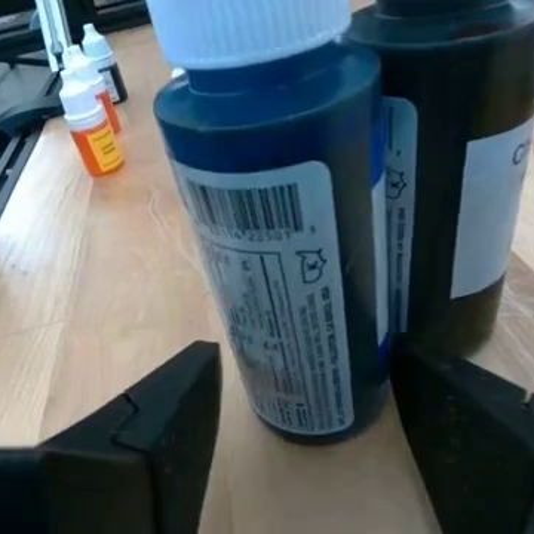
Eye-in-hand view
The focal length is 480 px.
From the camera's view, which of the two is not the rightmost: the dark bottle at (459, 46) or the white cap at (218, 34)?
the white cap
If a robot misplaced the dark bottle at (459, 46) onto the blue bottle at (267, 116)'s location, which direction in the image fixes it, left or right?
right
